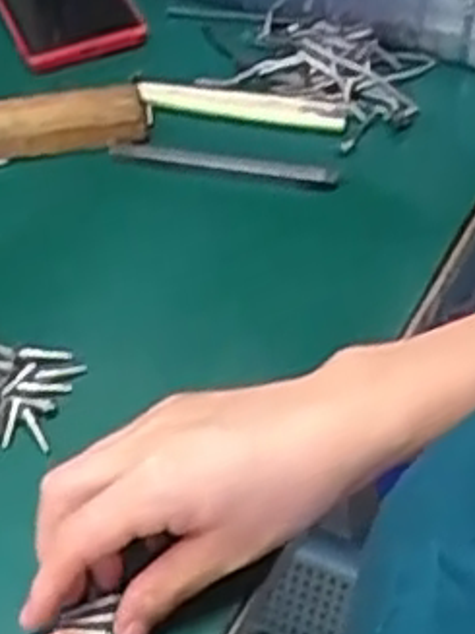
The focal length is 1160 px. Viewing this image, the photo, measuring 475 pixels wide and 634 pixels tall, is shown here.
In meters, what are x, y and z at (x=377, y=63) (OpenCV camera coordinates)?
(0.080, -0.145, 0.677)

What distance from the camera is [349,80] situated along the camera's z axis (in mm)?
668

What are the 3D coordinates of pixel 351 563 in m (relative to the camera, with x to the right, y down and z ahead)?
(0.055, 0.119, 0.561)

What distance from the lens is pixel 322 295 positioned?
0.58 metres

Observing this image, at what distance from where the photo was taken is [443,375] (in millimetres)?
446

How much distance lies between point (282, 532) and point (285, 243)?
0.20 m

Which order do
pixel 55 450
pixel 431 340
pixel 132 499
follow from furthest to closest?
pixel 55 450
pixel 431 340
pixel 132 499

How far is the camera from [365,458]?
0.43m

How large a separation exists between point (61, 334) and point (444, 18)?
0.944 feet

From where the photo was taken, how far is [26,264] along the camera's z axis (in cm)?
58.9

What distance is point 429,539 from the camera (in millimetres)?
313

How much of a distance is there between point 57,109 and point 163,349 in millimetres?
176

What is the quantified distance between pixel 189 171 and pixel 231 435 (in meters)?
0.24

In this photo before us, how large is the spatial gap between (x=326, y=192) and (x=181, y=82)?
0.391ft

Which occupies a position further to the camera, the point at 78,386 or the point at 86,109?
the point at 86,109

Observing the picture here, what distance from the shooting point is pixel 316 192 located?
0.61 metres

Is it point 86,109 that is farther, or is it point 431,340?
point 86,109

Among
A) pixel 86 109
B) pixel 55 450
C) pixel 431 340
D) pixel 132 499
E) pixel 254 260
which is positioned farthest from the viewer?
pixel 86 109

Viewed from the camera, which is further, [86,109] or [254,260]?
[86,109]

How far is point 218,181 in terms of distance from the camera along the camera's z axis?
61.6 cm

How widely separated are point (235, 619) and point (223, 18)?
396 mm

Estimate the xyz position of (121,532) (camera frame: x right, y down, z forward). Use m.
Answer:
(-0.042, 0.078, 0.415)

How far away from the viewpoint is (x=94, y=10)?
92.6 cm
